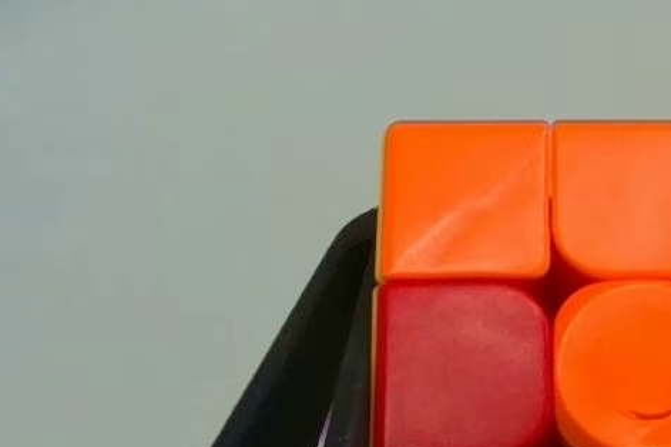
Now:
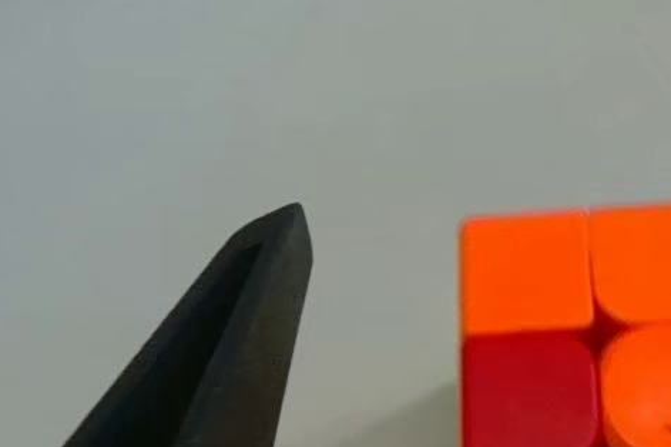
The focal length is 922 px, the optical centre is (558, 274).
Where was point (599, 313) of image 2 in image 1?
moved
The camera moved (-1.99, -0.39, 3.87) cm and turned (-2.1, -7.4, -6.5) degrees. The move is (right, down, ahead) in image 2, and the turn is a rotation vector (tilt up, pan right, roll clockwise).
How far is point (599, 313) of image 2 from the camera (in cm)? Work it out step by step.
Match in image 1: it moved, so can't triangulate
Depth by eye ≈ 13.2 cm
